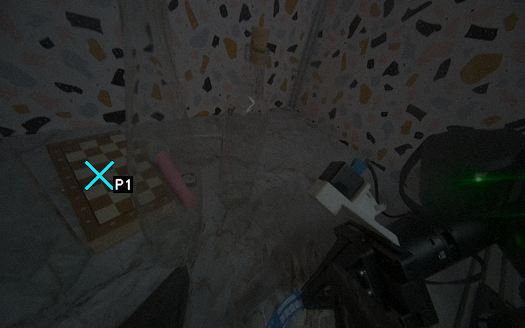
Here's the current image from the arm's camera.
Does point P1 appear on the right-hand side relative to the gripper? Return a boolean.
false

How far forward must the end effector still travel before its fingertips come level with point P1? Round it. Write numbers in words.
nine inches

